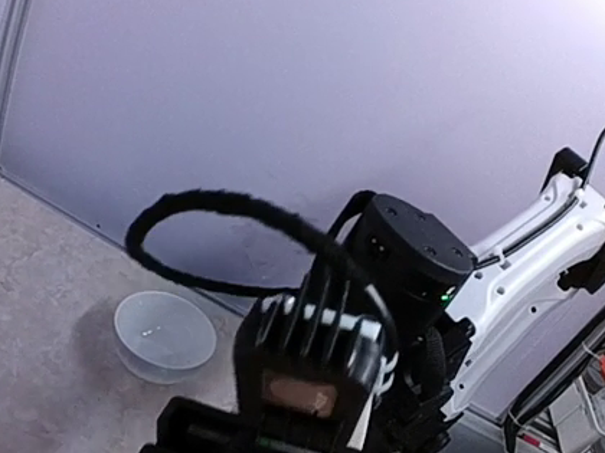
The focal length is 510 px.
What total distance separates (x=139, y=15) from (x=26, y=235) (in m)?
0.349

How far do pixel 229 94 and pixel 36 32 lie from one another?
1.131 ft

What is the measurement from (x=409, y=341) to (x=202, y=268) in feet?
1.942

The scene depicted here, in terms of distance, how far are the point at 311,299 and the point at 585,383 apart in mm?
920

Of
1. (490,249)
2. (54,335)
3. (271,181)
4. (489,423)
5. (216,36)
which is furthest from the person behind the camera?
(489,423)

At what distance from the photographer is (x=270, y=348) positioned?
0.116 metres

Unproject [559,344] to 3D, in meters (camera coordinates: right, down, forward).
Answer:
(0.404, 0.176, 0.712)

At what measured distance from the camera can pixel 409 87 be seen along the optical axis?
0.624 m

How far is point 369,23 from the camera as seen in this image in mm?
604

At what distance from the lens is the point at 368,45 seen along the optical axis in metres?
0.615

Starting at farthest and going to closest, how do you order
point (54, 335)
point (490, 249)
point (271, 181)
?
point (271, 181), point (54, 335), point (490, 249)

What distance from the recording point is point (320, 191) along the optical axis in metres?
0.705

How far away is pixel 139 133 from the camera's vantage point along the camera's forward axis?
28.58 inches

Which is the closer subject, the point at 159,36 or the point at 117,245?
the point at 159,36

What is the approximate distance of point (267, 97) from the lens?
0.668 metres

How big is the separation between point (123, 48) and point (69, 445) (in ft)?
1.764

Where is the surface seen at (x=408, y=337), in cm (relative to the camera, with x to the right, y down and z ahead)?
(5.0, 5.2, 23.3)

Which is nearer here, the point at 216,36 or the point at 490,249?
the point at 490,249

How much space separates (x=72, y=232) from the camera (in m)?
0.696

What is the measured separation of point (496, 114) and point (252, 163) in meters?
0.336

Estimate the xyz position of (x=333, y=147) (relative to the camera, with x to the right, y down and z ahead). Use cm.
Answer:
(4.2, -10.6, 67.7)

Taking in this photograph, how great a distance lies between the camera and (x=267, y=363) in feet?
0.388

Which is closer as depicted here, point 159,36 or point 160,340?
point 160,340
